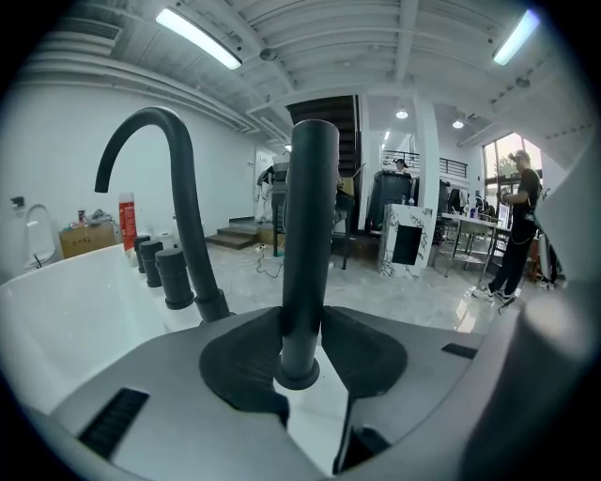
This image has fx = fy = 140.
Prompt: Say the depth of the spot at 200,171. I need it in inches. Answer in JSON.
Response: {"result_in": 106.2}

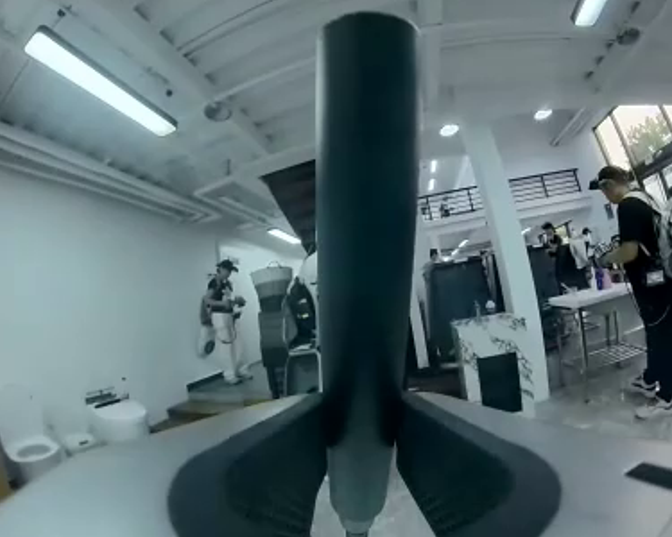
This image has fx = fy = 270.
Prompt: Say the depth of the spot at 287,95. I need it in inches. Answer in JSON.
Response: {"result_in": 106.6}

